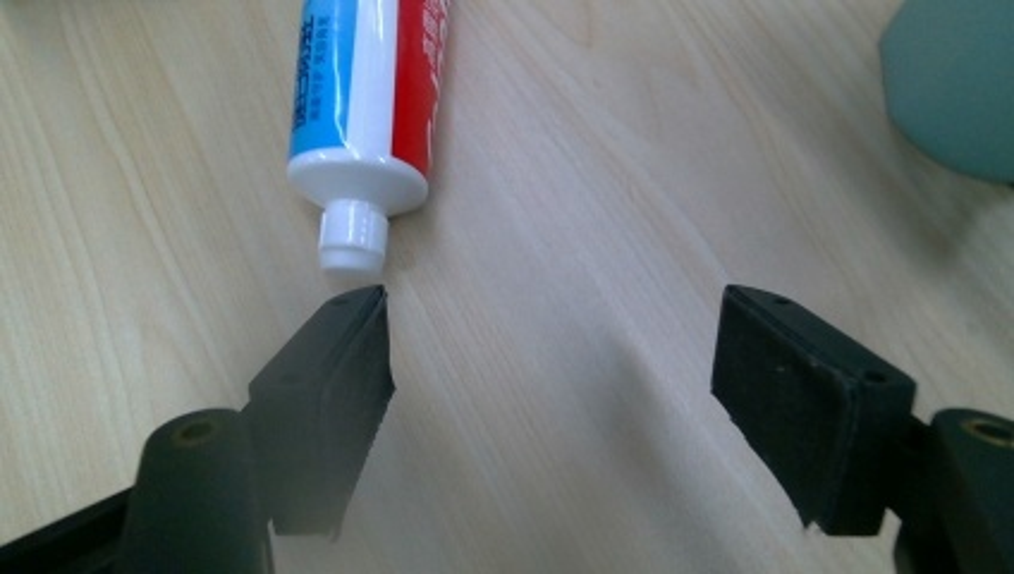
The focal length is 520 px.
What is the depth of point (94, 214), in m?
0.17
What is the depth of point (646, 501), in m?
0.14
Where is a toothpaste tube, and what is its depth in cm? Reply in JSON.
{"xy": [371, 41], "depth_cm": 14.0}
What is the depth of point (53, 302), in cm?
16.1
